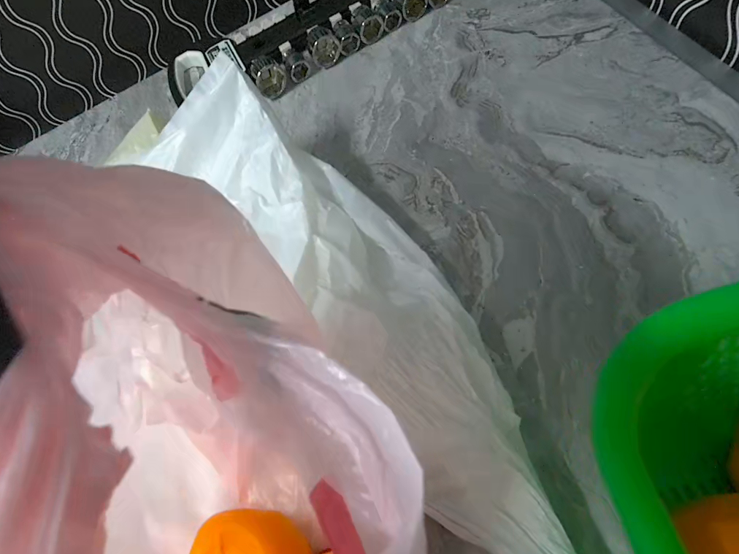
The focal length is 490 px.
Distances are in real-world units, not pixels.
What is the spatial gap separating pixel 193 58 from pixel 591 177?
42.0cm

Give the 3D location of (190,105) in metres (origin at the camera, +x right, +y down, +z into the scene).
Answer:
(-0.139, -0.122, 0.369)

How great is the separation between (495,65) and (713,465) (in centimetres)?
34.1

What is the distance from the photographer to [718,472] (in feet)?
0.97

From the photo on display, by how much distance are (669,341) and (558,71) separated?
29.5 centimetres

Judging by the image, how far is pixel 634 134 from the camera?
0.42 meters

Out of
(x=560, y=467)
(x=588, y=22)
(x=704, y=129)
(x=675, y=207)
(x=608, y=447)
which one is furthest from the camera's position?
(x=588, y=22)

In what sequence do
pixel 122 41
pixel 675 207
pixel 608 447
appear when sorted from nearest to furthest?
pixel 608 447 → pixel 675 207 → pixel 122 41

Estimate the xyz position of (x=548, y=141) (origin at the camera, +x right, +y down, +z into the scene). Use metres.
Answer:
(0.136, -0.099, 0.435)

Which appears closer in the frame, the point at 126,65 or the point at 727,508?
the point at 727,508

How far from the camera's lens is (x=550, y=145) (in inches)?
17.01

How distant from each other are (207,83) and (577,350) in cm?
31.5

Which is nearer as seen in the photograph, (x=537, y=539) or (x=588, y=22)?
(x=537, y=539)

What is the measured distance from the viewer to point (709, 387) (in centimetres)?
28.1

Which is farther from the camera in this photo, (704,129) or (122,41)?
(122,41)

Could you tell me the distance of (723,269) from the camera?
1.184 feet

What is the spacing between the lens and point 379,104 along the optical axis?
48.6 centimetres

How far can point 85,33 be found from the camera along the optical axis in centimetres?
57.1

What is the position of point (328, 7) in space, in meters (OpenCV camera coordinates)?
(-0.050, -0.267, 0.550)

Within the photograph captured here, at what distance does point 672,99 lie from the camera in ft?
1.43

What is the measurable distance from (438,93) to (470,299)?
0.20 metres

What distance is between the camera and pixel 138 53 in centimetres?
61.8

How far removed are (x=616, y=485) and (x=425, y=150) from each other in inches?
11.80
